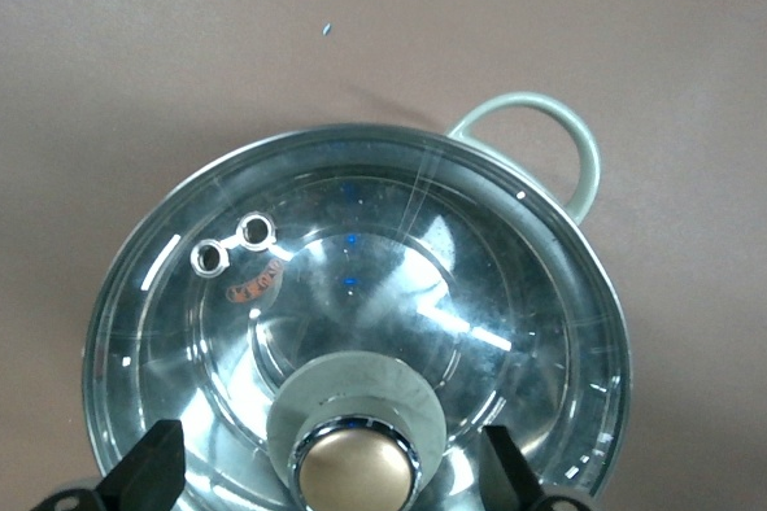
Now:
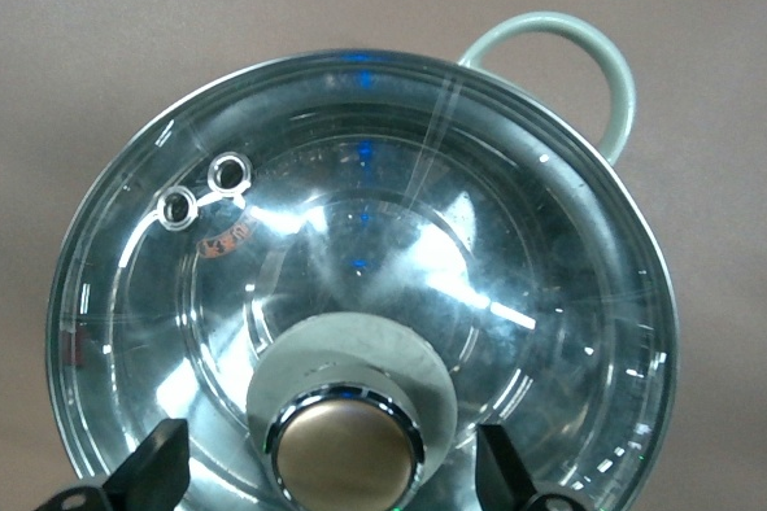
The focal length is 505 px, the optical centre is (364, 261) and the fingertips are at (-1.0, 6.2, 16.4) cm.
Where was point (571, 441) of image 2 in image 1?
[542, 450]
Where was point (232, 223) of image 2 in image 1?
[258, 273]
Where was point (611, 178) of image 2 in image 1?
[578, 238]
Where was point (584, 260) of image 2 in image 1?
[554, 294]
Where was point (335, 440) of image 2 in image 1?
[347, 462]
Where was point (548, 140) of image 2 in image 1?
[525, 201]
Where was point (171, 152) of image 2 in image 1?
[200, 203]
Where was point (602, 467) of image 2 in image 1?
[570, 474]
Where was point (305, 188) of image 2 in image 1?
[308, 222]
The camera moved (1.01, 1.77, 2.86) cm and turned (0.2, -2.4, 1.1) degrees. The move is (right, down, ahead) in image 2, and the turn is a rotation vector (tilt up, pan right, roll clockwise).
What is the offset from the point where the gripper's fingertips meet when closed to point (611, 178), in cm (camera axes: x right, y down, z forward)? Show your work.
In image 1: (578, 238)
Lens distortion: small
With the camera's turn undone = (578, 238) rotated by (-0.2, 2.4, -1.1) degrees = (603, 235)
Parallax in y = 235 − 178 = 57 px
Pixels from centre = 235 − 261 = -26 px
Depth = (focal length × move down − pixels from centre × move ahead) / parallax = (505 × 1.77 − (-26) × 2.86) / 57 = (893.85 − (-74.36)) / 57 = 968.21 / 57 = 17.0 cm
Right of the camera = (x − centre x) × depth / focal length = (611 − 364) × 17.0 / 505 = 8.3 cm
Down from the camera = (y − centre y) × depth / focal length = (178 − 261) × 17.0 / 505 = -2.8 cm
Offset = (right, down, depth) − fingertips = (8.3, -2.8, 17.0) − (-1.0, 6.2, 16.4) = (9.3, -9.0, 0.6) cm
Would the fingertips close on that exact spot? no
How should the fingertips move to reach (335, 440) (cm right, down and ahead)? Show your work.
In image 1: (347, 462)
Lens distortion: small
With the camera's turn undone = (347, 462) rotated by (-0.2, 2.4, -1.1) degrees = (372, 464)
Parallax in x = 372 − 335 = 37 px
Pixels from centre = 372 − 364 = 8 px
Depth = (focal length × move right − pixels from centre × move ahead) / parallax = (505 × 1.01 − 8 × 2.86) / 37 = (510.05 − 22.88) / 37 = 487.17 / 37 = 13.2 cm
Right of the camera = (x − centre x) × depth / focal length = (335 − 364) × 13.2 / 505 = -0.8 cm
Down from the camera = (y − centre y) × depth / focal length = (440 − 261) × 13.2 / 505 = 4.7 cm
Offset = (right, down, depth) − fingertips = (-0.8, 4.7, 13.2) − (-1.0, 6.2, 16.4) = (0.2, -1.5, -3.2) cm
Would the fingertips close on that exact spot? maybe
